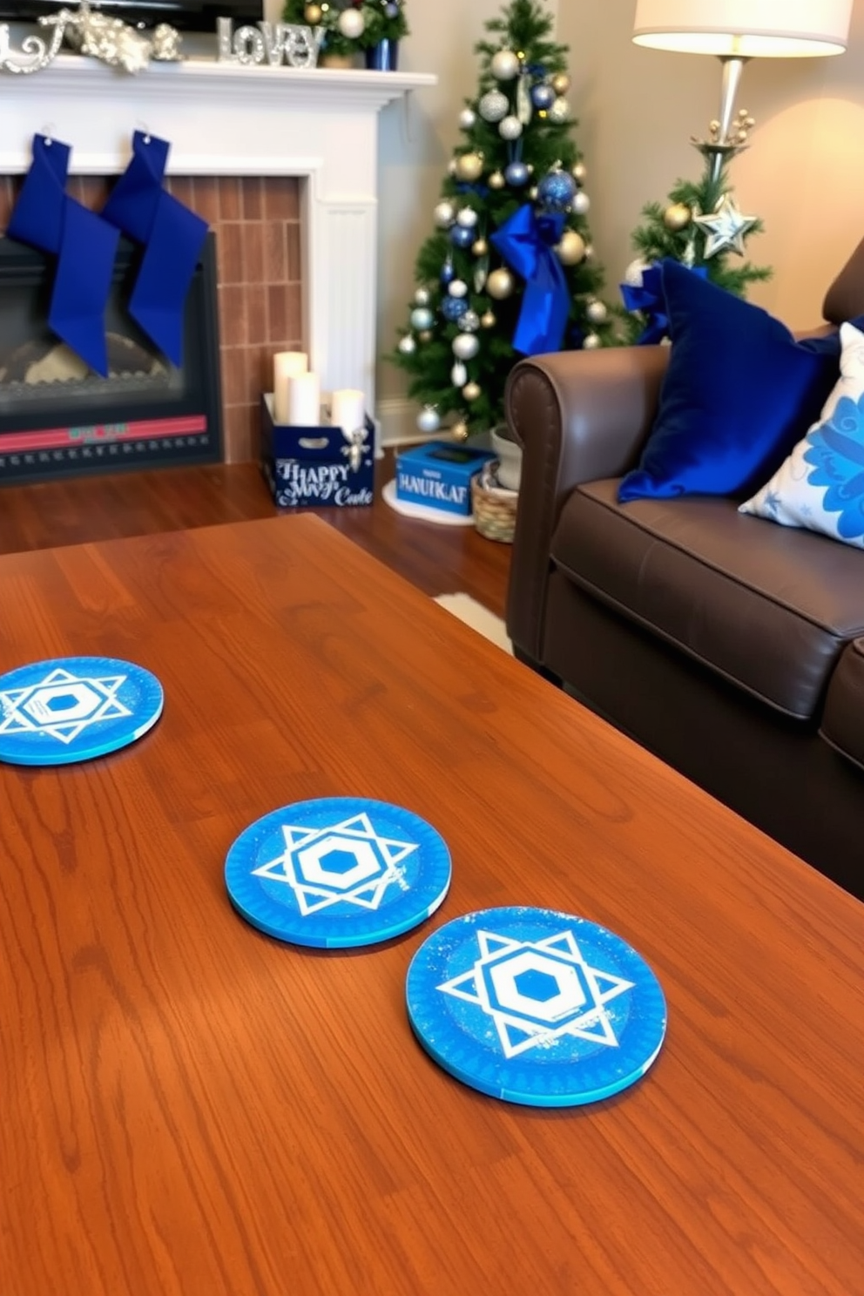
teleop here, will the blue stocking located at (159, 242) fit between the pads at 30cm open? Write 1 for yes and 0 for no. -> 1
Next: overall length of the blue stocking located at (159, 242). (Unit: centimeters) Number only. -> 53
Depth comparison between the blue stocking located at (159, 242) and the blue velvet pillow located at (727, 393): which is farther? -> blue stocking
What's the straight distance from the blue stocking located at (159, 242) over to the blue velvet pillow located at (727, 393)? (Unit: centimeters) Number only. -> 155
